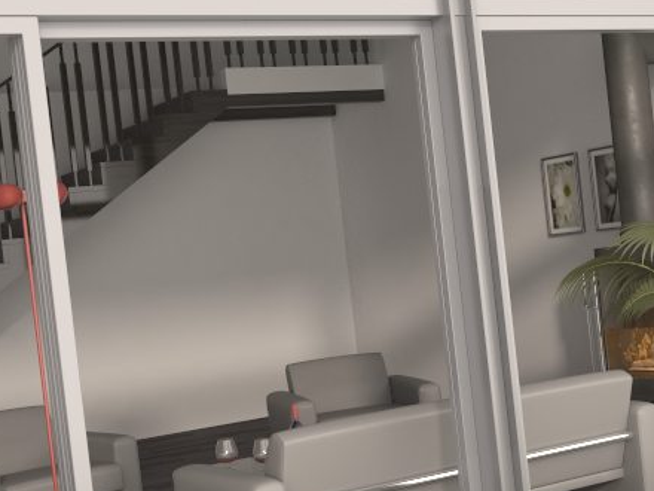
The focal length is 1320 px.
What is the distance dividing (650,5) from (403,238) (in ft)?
20.3

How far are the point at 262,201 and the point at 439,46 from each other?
7.14 meters

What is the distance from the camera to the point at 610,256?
7.02m

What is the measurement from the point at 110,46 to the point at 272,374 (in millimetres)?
3358

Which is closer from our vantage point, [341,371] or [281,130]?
[341,371]

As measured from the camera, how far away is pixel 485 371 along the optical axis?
194 inches

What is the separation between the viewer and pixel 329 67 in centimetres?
1134

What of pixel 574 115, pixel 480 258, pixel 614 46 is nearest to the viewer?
pixel 480 258

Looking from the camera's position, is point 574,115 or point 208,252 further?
point 208,252

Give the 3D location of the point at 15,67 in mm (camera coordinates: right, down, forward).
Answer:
(-991, -565, 4285)

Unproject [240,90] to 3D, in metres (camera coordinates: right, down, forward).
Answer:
(-0.71, -1.27, 10.92)

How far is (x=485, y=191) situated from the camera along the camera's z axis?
5.00 m

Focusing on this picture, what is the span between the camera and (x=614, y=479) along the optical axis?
6108mm

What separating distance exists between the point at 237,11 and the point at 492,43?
585cm

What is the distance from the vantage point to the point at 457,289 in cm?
502

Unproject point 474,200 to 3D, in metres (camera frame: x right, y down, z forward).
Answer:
(0.56, -0.17, 4.99)

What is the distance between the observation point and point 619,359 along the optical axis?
845cm

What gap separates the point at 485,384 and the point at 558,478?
44.8 inches

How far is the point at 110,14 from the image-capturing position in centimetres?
433

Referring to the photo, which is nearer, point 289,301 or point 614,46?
point 614,46

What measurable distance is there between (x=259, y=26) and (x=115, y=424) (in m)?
7.15

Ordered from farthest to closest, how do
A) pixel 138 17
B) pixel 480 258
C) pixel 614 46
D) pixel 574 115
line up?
pixel 574 115 → pixel 614 46 → pixel 480 258 → pixel 138 17

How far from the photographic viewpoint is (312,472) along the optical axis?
17.0 ft
